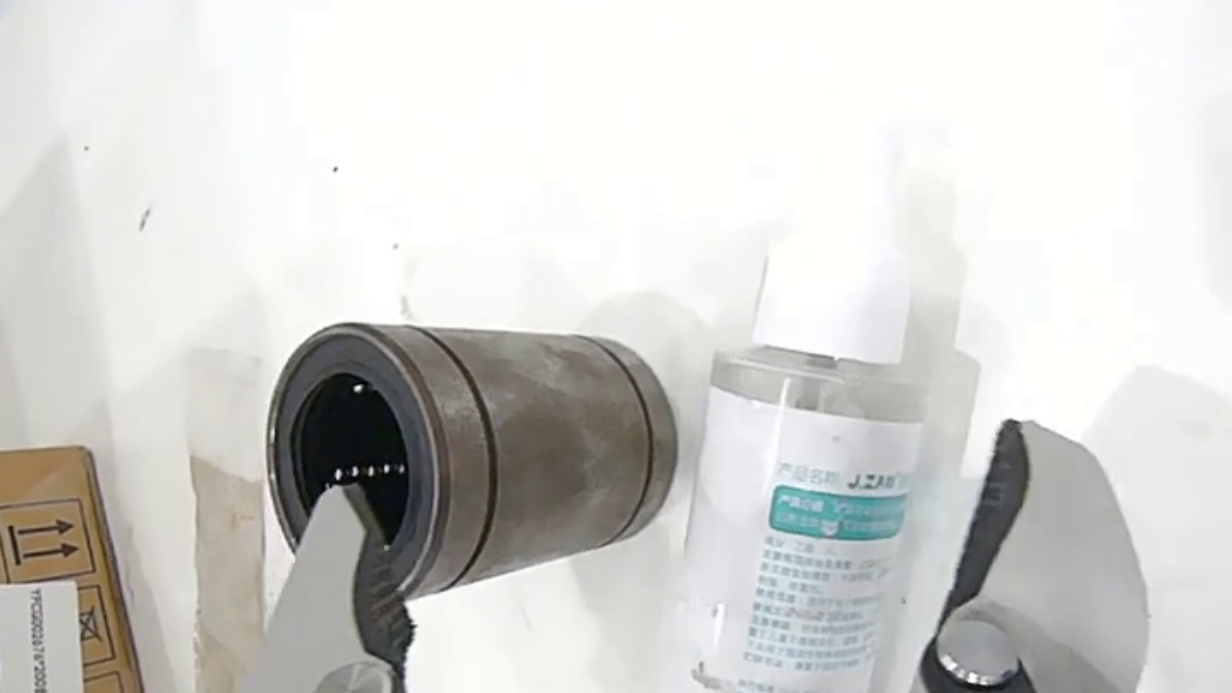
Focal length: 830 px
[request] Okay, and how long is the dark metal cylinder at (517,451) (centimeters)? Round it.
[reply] About 8 centimetres, I think.
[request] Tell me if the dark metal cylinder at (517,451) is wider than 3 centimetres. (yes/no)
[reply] yes
